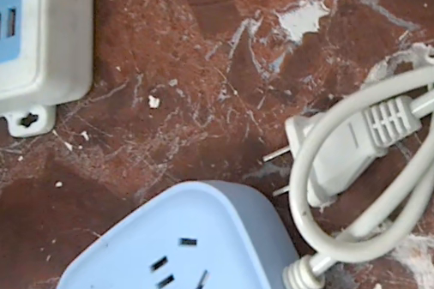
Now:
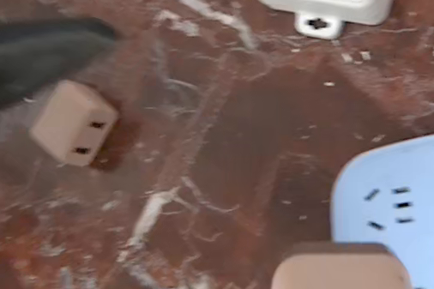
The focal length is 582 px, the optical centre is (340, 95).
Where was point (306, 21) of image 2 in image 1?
[18, 122]
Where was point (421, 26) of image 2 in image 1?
[130, 78]
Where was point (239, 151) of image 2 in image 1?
out of view
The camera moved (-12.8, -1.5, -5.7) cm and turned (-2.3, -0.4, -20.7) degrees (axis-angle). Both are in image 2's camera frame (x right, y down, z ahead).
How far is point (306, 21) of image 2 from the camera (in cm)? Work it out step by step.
Same point in image 1: (18, 122)
Lens distortion: small, but non-square pixels can throw off triangulation
Depth: about 34.2 cm
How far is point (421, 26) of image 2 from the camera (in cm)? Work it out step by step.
Same point in image 1: (130, 78)
Lens distortion: small
With the camera's turn undone = (130, 78) rotated by (2.3, 0.4, 20.7) degrees = (157, -17)
Parallax in x = 157 - 421 = -264 px
Pixels from centre = 157 - 340 = -183 px
Depth = (focal length * move right - pixels from centre * move ahead) / parallax = (582 * (-12.8) - (-183) * (-5.7)) / (-264) = (-7449.6 - 1043.1) / (-264) = -8492.7 / (-264) = 32.2 cm
